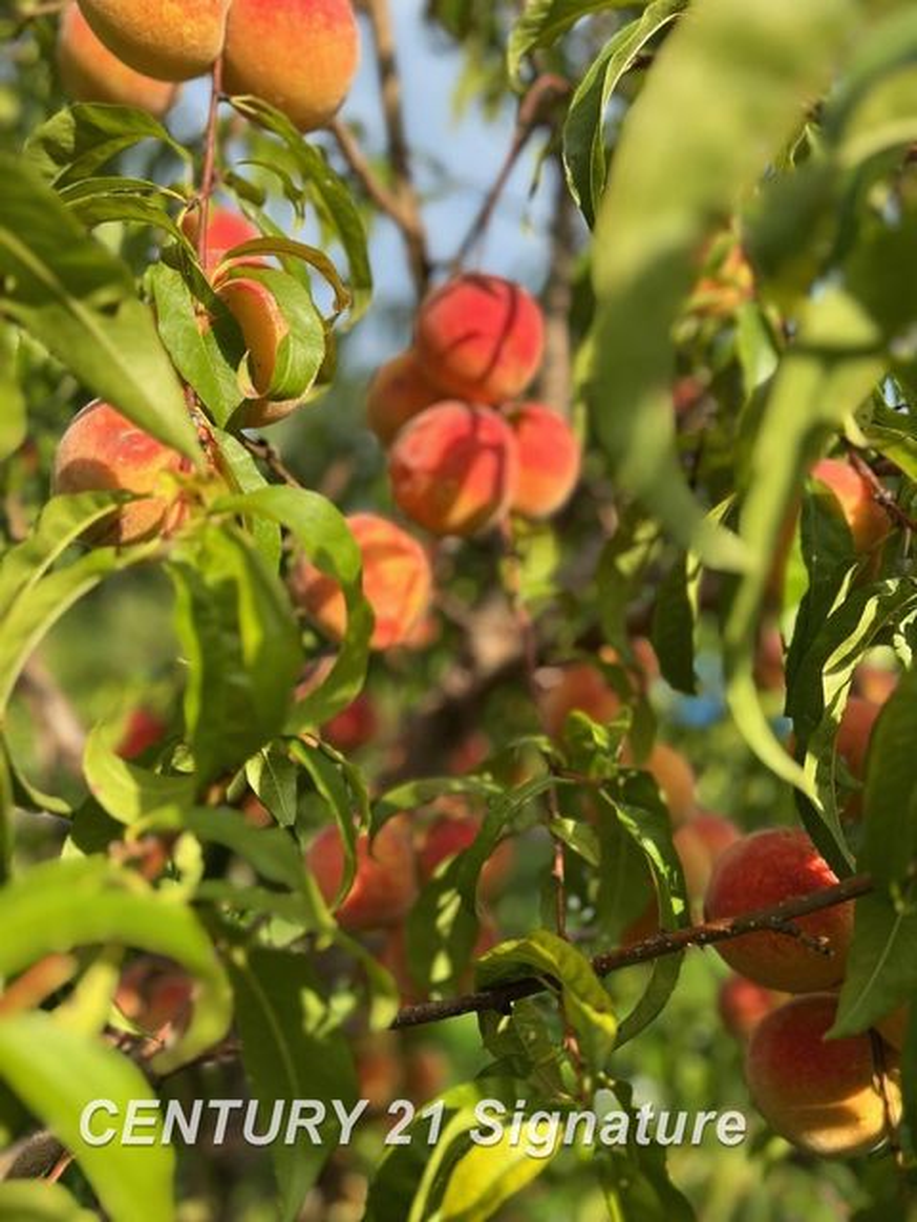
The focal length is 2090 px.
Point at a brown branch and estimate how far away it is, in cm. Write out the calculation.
Pixel: (648, 951)
Edges: (392, 1024), (870, 886)
Apparent span = sqrt((870 - 392)^2 + (1024 - 886)^2) = 498 px
Physical span: about 17.6 cm
Depth = focal length * physical span / apparent span = 2090 * 17.6 / 498 = 73.9 cm
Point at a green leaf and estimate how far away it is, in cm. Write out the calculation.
Pixel: (234, 646)
Edges: (237, 764), (245, 501)
Apparent span = sqrt((245 - 237)^2 + (764 - 501)^2) = 263 px
Physical span: about 8.2 cm
Depth = focal length * physical span / apparent span = 2090 * 8.2 / 263 = 65.2 cm
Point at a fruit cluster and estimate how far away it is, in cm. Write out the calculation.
Pixel: (472, 413)
Edges: (465, 275), (478, 531)
Apparent span = sqrt((478 - 465)^2 + (531 - 275)^2) = 256 px
Physical span: about 14.1 cm
Depth = focal length * physical span / apparent span = 2090 * 14.1 / 256 = 115.1 cm
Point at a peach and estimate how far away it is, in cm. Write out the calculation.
Pixel: (767, 888)
Edges: (747, 837), (812, 990)
Apparent span = sqrt((812 - 747)^2 + (990 - 837)^2) = 166 px
Physical span: about 6.7 cm
Depth = focal length * physical span / apparent span = 2090 * 6.7 / 166 = 84.4 cm
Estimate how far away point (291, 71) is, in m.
0.937
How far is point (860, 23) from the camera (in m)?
0.545
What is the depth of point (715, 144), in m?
0.532
